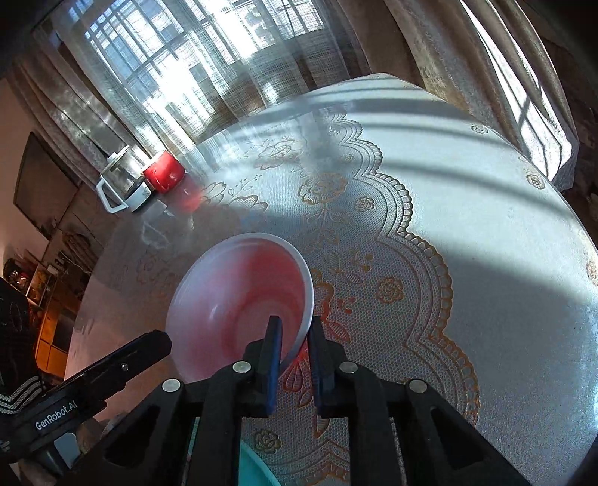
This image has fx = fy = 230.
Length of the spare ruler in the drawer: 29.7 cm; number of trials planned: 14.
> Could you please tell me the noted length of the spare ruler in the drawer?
29.7 cm
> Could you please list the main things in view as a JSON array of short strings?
["bowl", "table", "patterned tablecloth", "curtains", "window", "gripper"]
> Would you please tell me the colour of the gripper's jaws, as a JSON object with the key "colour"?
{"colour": "black"}
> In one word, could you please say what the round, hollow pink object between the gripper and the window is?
Bowl
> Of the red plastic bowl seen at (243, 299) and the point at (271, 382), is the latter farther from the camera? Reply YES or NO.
NO
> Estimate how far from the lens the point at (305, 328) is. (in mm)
110 mm
